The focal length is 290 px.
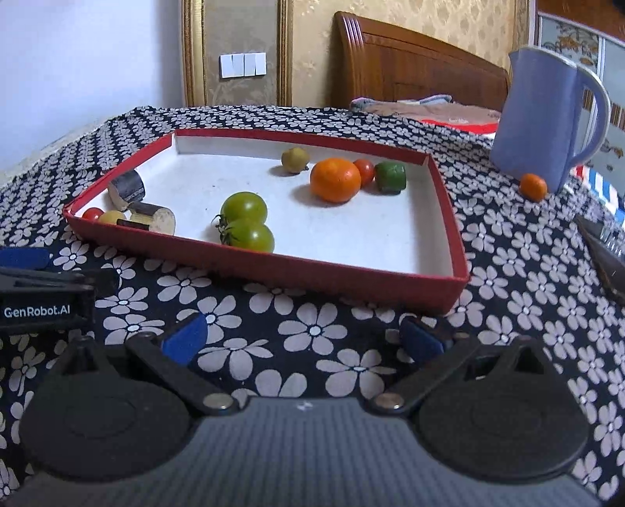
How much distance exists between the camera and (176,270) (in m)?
0.194

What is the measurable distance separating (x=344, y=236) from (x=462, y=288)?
3.98 inches

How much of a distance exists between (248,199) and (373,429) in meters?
0.181

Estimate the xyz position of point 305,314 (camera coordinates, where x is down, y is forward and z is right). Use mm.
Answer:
(40, 168, 1)

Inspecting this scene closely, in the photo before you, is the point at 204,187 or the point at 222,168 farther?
the point at 222,168

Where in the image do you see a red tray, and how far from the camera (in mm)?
[273,269], 169 mm

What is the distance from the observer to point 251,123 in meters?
0.489

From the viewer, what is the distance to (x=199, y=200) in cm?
26.3

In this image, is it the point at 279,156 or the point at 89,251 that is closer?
the point at 89,251

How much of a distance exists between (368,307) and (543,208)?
32.5 cm

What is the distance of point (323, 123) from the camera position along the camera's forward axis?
48.7 cm

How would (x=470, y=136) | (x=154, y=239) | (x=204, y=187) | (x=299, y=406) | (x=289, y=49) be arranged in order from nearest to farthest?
(x=299, y=406)
(x=154, y=239)
(x=204, y=187)
(x=470, y=136)
(x=289, y=49)

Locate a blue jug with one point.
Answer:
(543, 117)

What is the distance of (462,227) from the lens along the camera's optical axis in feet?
0.780

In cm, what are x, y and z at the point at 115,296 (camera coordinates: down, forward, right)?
(3.3, 16.6, -12.8)

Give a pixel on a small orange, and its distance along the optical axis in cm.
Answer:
(533, 187), 29.9 cm

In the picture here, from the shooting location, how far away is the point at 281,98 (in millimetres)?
1048

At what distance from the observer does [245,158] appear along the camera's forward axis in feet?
1.088

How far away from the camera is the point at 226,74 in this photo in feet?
2.899

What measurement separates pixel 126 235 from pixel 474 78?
82.75 inches
